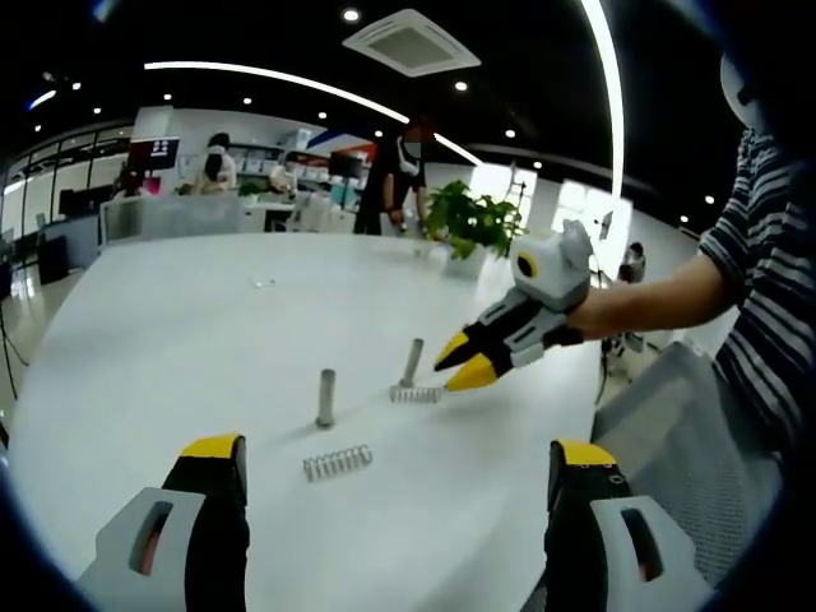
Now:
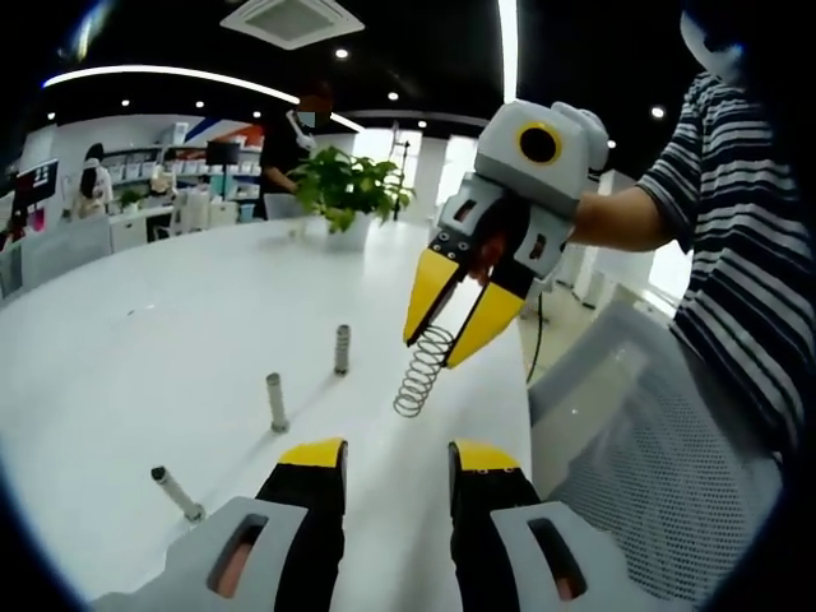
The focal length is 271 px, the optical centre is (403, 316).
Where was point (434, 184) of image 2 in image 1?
[545, 226]
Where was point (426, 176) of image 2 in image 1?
[538, 218]
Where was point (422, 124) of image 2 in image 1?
[538, 165]
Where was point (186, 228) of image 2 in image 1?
[305, 228]
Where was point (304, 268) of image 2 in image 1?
[427, 283]
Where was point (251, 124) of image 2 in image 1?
[372, 142]
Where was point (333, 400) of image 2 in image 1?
[448, 378]
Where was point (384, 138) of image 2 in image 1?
[502, 175]
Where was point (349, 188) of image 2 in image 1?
[473, 221]
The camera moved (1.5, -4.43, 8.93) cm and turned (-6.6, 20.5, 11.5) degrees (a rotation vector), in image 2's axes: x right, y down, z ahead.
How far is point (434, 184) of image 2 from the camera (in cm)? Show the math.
In image 1: (545, 226)
Lens distortion: too large to triangulate
Estimated depth ≈ 449.8 cm
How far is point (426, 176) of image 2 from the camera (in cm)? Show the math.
In image 1: (538, 218)
Lens distortion: too large to triangulate
Estimated depth ≈ 449.4 cm
